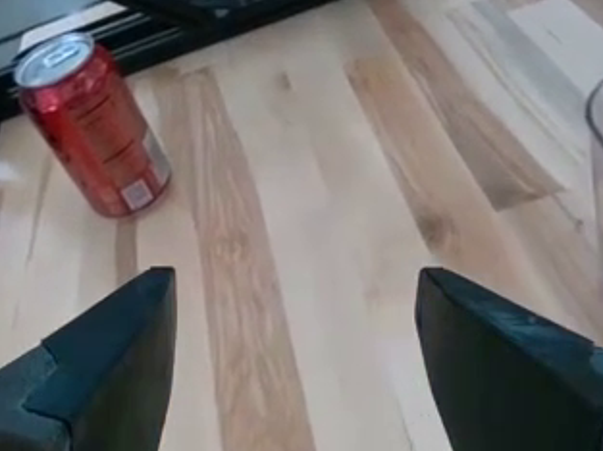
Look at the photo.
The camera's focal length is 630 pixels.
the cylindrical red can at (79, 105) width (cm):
6
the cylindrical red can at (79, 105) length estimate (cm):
13
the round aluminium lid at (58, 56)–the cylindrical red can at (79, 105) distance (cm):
4
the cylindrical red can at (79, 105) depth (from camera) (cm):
38
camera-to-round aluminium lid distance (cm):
39
